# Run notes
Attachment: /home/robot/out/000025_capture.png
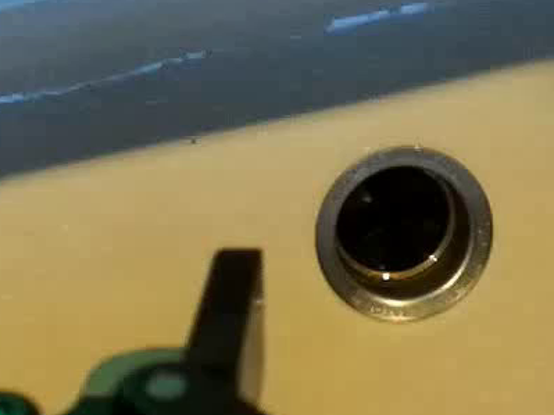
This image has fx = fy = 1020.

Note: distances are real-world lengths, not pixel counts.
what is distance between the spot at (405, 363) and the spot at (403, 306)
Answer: 3.8cm or so.
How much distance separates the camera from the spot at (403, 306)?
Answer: It's about 64.6cm away.
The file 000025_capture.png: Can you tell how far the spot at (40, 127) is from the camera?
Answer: It's about 60.1cm away.
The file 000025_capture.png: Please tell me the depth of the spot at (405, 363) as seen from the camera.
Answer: I'd say 65.4cm.
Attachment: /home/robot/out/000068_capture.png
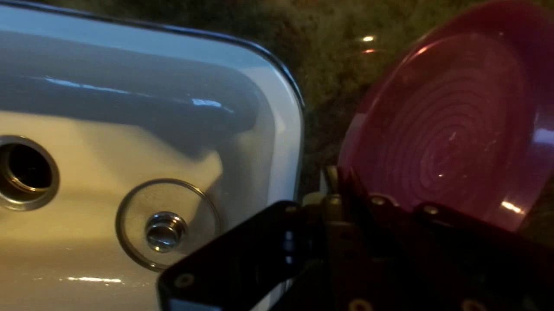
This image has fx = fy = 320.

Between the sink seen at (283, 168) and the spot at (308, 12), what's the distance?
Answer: They're about 13.6cm apart.
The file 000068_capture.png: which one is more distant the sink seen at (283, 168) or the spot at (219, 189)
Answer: The spot at (219, 189), it's more distant.
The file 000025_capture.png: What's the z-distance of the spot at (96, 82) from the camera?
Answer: Around 59.5cm.
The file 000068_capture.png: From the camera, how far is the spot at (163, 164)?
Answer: I'd estimate 47.4cm.
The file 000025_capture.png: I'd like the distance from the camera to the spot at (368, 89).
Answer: I'd estimate 60.8cm.
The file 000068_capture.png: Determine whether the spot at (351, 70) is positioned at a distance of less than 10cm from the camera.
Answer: no
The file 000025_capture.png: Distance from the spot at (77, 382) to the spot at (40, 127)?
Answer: The distance is about 16.1cm.
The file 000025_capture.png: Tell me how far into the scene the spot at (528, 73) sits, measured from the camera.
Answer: 61.2cm.
